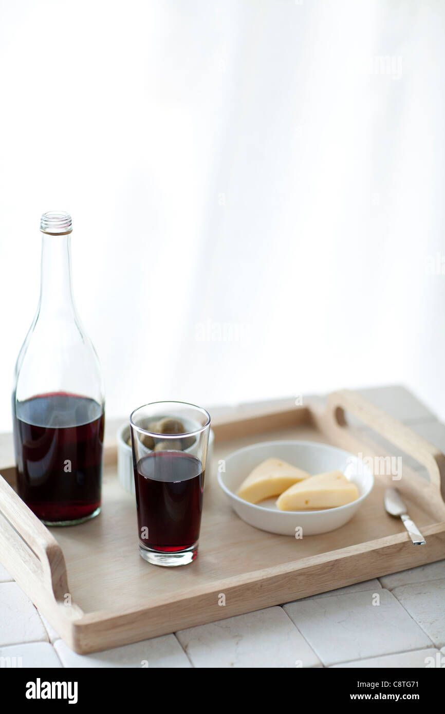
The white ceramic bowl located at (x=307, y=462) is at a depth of 1226 mm.
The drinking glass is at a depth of 1020 mm.
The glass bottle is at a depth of 1107 mm.
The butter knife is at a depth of 1128 mm.
